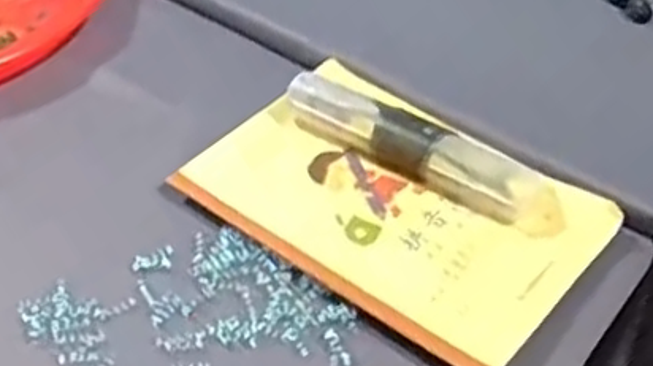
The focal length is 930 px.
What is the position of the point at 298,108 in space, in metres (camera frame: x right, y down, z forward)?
(-0.016, -0.044, 0.547)

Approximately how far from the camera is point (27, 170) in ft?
1.752

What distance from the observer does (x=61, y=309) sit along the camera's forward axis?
46.4 cm

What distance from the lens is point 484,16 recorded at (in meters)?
0.847

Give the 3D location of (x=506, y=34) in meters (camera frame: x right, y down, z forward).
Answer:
(0.162, -0.135, 0.833)

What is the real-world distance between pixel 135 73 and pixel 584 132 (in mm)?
413

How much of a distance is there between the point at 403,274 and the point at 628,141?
0.388 metres

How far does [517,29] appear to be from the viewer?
82.2 cm

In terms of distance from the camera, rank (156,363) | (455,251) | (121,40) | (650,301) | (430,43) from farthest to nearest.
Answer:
(430,43) > (121,40) > (650,301) > (455,251) > (156,363)

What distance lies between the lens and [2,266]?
1.577 ft

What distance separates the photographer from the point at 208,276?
0.482 meters

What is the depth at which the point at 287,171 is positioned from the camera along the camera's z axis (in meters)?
0.528

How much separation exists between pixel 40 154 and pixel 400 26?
460mm

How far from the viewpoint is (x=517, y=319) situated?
1.496ft

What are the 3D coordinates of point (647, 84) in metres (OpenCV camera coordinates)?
(0.261, -0.080, 0.750)

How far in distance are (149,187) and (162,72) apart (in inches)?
4.06

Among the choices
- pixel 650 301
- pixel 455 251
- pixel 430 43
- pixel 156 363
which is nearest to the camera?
pixel 156 363

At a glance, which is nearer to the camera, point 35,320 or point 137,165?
point 35,320

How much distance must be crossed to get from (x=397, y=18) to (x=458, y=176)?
1.419ft

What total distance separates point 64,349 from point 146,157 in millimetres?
134

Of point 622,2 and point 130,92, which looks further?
point 622,2

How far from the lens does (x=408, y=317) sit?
0.454 m
